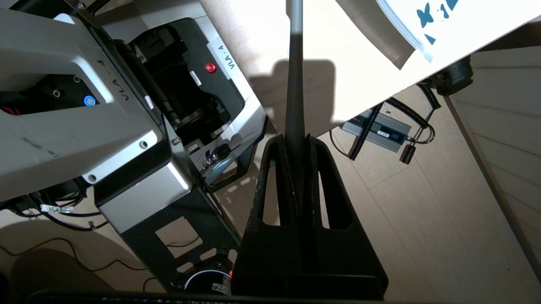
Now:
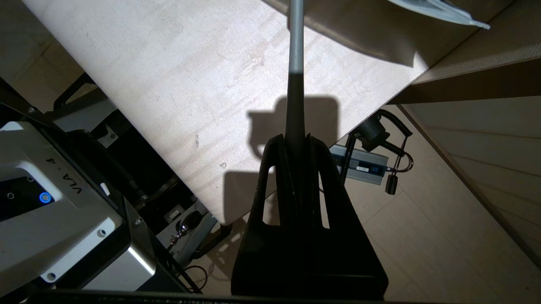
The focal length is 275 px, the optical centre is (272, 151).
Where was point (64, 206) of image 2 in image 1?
[114, 109]
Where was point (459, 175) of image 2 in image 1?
[475, 156]
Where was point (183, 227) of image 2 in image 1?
[214, 156]
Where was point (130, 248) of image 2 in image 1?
[169, 164]
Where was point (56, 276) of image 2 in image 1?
[96, 178]
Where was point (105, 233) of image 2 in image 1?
[147, 145]
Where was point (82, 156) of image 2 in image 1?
[126, 66]
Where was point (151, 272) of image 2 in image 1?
[186, 190]
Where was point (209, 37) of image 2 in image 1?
out of view
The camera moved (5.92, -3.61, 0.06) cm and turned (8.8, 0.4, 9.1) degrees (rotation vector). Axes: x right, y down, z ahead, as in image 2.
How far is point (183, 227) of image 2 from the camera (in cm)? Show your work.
Same point in image 1: (214, 156)
Lens distortion: small
Corrected for the turn = (214, 156) rotated by (-8.8, -0.4, -9.1) degrees = (216, 208)
Parallax in x = 216 - 183 = 33 px
Pixels from centre = 216 - 272 = -56 px
Depth = (focal length * move right - pixels from centre * move ahead) / parallax = (275 * 5.92 - (-56) * 0.06) / 33 = (1628 - (-3.36)) / 33 = 1631.36 / 33 = 49.4 cm
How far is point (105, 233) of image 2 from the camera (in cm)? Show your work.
Same point in image 1: (147, 145)
Lens distortion: small
Corrected for the turn = (147, 145) rotated by (-8.8, -0.4, -9.1) degrees = (147, 208)
Parallax in x = 147 - 105 = 42 px
Pixels from centre = 147 - 272 = -125 px
Depth = (focal length * move right - pixels from centre * move ahead) / parallax = (275 * 5.92 - (-125) * 0.06) / 42 = (1628 - (-7.5)) / 42 = 1635.5 / 42 = 38.9 cm
